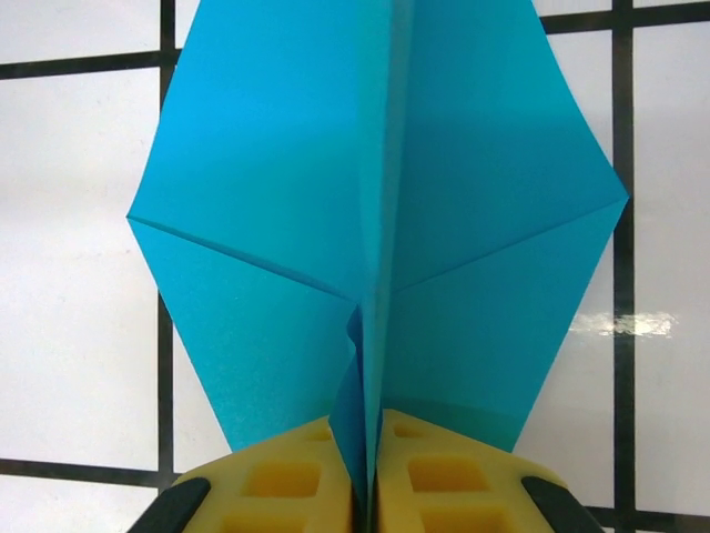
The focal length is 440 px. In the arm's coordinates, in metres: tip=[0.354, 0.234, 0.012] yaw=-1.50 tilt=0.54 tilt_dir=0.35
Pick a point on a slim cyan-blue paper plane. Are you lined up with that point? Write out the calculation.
Slim cyan-blue paper plane: pixel (415, 191)
Spot straight below the gripper: (364, 433)
Error right in the picture ≈ 0.013 m
Error up in the picture ≈ 0.051 m
Picture right, in the arm's axes = (cos(yaw), sin(yaw)) = (cos(-1.50), sin(-1.50)) = (0.071, -0.997)
Picture up, in the arm's axes = (-sin(yaw), cos(yaw)) = (0.997, 0.071)
Move = error right × picture right + error up × picture up = 0.013 × (0.071, -0.997) + 0.051 × (0.997, 0.071) = (0.052, -0.009) m
Target = tip + move = (0.354, 0.234) + (0.052, -0.009) = (0.406, 0.225) m
Distance to move = √(0.052² + (-0.009)²) = 0.053 m
Lined up (within 0.02 m)? 0.053 ≥ 0.02, so no
